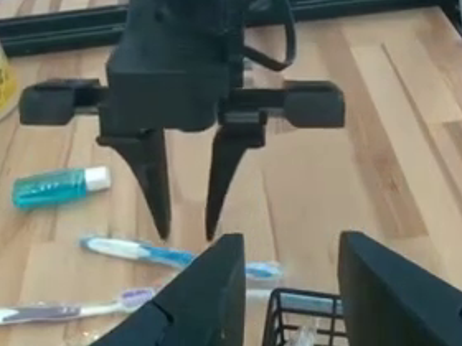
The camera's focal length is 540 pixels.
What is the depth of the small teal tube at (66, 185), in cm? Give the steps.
Real size ~ 9.3 cm
Edge pixels: (12, 196), (109, 177)
Size in the image = sqrt((109 - 12)**2 + (196 - 177)**2) = 99 px
Depth = focal length * real size / size in the image = 540 * 9.3 / 99 = 50.7 cm
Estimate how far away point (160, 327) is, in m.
0.07
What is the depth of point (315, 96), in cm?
28.8
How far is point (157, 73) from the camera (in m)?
0.24
